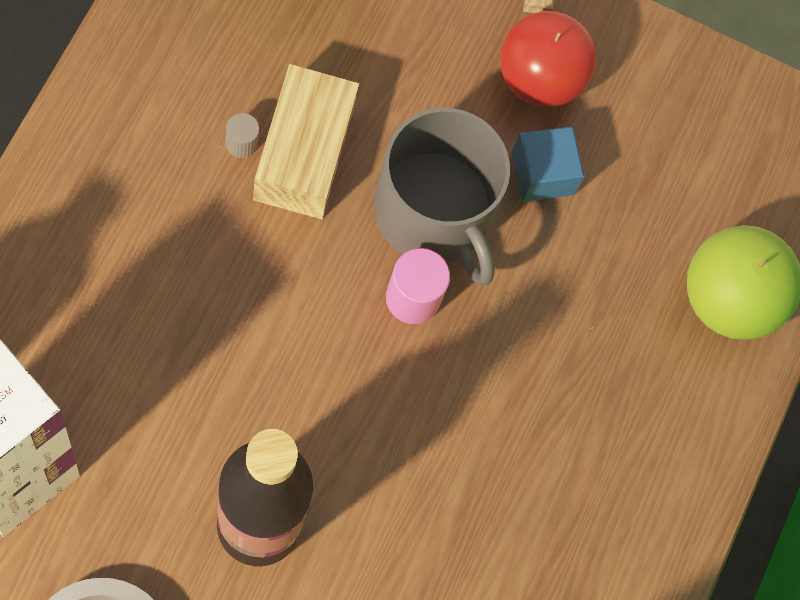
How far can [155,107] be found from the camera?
1376 millimetres

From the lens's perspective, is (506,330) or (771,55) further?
(771,55)

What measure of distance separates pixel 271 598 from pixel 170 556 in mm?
77

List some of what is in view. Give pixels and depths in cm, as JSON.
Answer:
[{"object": "cube", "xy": [547, 164], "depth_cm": 135.2}, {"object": "mug", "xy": [443, 186], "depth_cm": 137.7}]

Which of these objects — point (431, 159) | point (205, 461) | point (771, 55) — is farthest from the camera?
point (771, 55)

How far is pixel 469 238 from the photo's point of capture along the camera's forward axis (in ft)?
4.346

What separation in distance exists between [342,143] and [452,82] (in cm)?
11.8

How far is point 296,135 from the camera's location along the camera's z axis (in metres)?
1.331

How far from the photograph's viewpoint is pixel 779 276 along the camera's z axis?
1307 millimetres

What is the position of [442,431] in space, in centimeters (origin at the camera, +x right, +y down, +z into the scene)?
(3.1, 9.6, 132.4)

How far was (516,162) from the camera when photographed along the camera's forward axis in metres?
1.383

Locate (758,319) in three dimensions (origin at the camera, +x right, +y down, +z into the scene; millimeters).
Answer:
(259, 14, 1311)

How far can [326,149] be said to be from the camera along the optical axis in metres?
1.330

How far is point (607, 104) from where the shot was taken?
141.7 cm

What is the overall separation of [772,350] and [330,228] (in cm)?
34.6

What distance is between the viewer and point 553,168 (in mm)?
1351

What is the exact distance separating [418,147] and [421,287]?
5.03 inches

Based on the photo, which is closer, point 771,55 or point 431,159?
point 431,159
